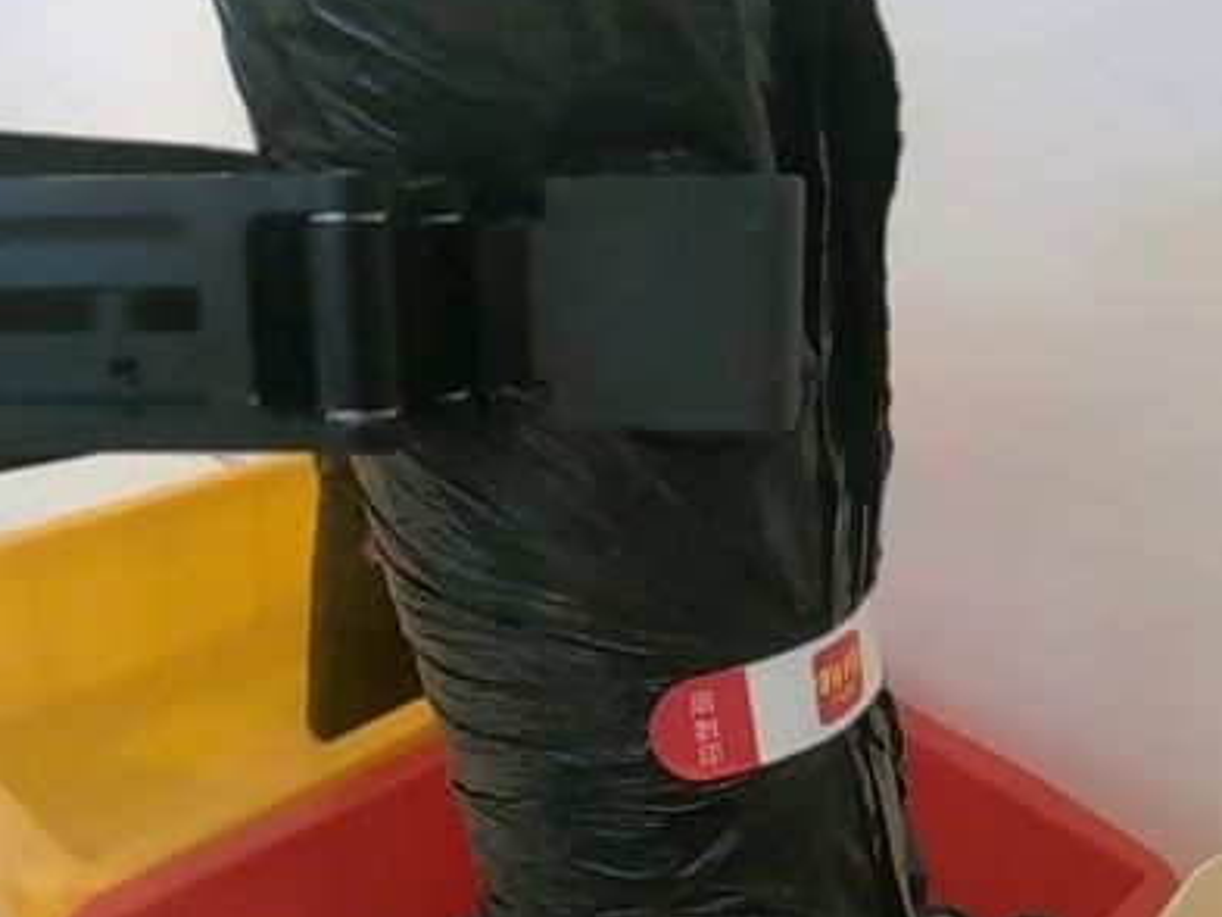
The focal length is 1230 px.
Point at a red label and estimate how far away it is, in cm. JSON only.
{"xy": [837, 665], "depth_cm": 12.1}
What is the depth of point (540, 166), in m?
0.095
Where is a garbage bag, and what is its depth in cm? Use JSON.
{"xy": [606, 4], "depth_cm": 8.9}
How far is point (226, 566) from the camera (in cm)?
48.2
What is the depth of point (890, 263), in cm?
38.2
